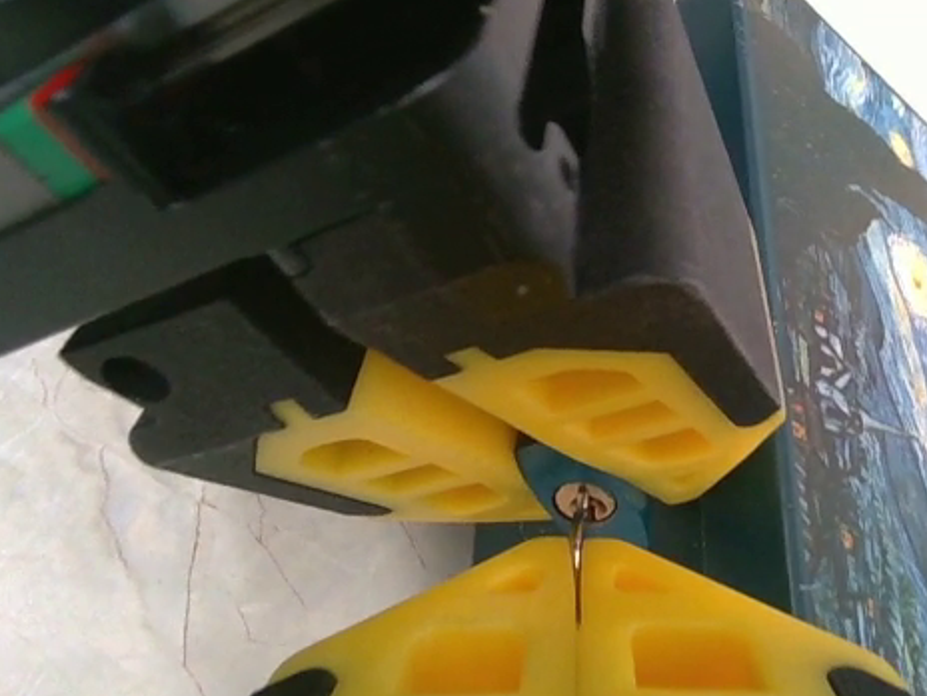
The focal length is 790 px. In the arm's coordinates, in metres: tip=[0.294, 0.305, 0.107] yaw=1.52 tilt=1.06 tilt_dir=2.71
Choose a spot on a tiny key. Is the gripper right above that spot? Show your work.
Tiny key: at (576, 557)
Where the gripper would land: (331, 637)
Error right in the picture ≈ -0.005 m, ignoring height (the point only appears right of the landing spot because of the viewpoint)
Error up in the picture ≈ 0.002 m
Picture right, in the arm's axes = (cos(yaw), sin(yaw)) = (cos(1.52), sin(1.52)) = (0.051, 0.999)
Picture up, in the arm's axes = (-sin(yaw), cos(yaw)) = (-0.999, 0.051)
Move = error right · picture right + error up · picture up = -0.005 · (0.051, 0.999) + 0.002 · (-0.999, 0.051) = (-0.002, -0.005) m
Target = tip + move = (0.294, 0.305) + (-0.002, -0.005) = (0.292, 0.300) m
Length of the move = √((-0.002)² + (-0.005)²) = 0.005 m
Lined up (within 0.02 m)? 0.005 < 0.02, so yes
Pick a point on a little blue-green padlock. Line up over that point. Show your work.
Little blue-green padlock: at (580, 499)
Where the gripper would land: (331, 637)
Error right in the picture ≈ 0.001 m
Error up in the picture ≈ 0.011 m
Picture right, in the arm's axes = (cos(yaw), sin(yaw)) = (cos(1.52), sin(1.52)) = (0.051, 0.999)
Picture up, in the arm's axes = (-sin(yaw), cos(yaw)) = (-0.999, 0.051)
Move = error right · picture right + error up · picture up = 0.001 · (0.051, 0.999) + 0.011 · (-0.999, 0.051) = (-0.011, 0.002) m
Target = tip + move = (0.294, 0.305) + (-0.011, 0.002) = (0.283, 0.307) m
Length of the move = √((-0.011)² + 0.002²) = 0.011 m
Lined up already (within 0.02 m)? 0.011 < 0.02, so yes
